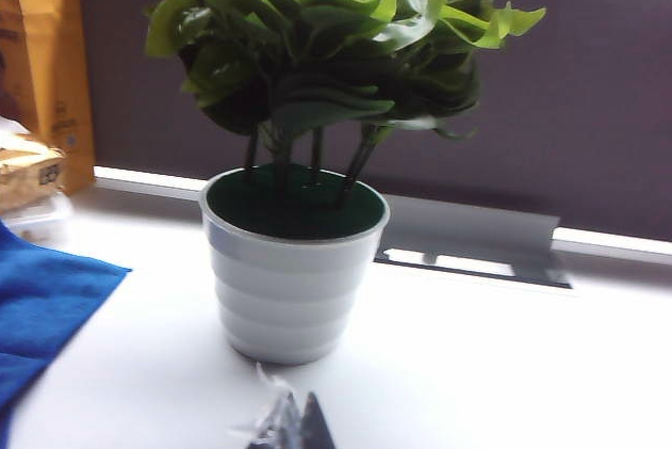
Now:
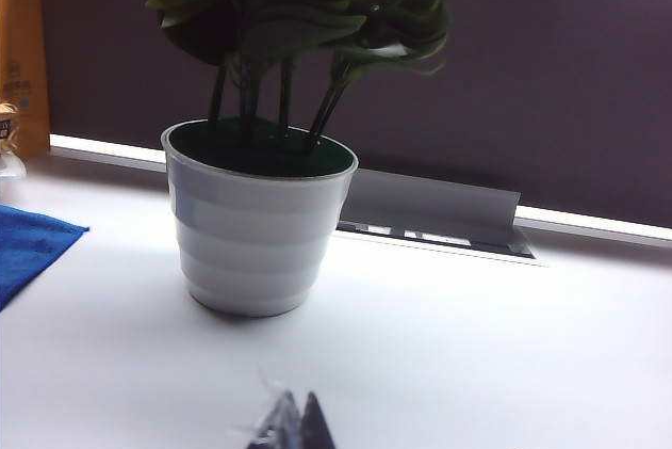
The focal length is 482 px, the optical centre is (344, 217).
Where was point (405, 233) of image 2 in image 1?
[439, 261]
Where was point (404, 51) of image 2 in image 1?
[433, 124]
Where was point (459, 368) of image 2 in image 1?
[492, 422]
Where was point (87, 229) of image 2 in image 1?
[131, 270]
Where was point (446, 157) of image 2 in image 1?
[481, 181]
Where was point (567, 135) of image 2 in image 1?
[607, 158]
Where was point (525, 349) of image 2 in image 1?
[561, 398]
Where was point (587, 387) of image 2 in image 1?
[623, 442]
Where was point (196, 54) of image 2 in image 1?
[229, 127]
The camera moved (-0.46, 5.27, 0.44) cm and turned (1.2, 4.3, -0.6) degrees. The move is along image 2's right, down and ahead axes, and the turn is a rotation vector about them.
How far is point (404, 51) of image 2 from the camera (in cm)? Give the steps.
Match in image 1: (433, 124)
Lens distortion: small
Corrected for the turn = (433, 124) rotated by (-1.2, -4.3, 0.6) degrees = (397, 136)
Disparity in y = 136 - 51 = 85 px
Pixels from centre = 136 - 217 = -81 px
Depth = (focal length × move down - pixels from centre × move ahead) / disparity = (482 × 5.27 - (-81) × 0.44) / 85 = (2540.14 - (-35.64)) / 85 = 2575.78 / 85 = 30.3 cm
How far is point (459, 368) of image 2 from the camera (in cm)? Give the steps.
Match in image 1: (492, 422)
Lens distortion: small
Corrected for the turn = (492, 422) rotated by (-1.2, -4.3, 0.6) degrees = (452, 431)
Disparity in y = 431 - 368 = 63 px
Pixels from centre = 431 - 217 = 214 px
Depth = (focal length × move down - pixels from centre × move ahead) / disparity = (482 × 5.27 - 214 × 0.44) / 63 = (2540.14 - 94.16) / 63 = 2445.98 / 63 = 38.8 cm
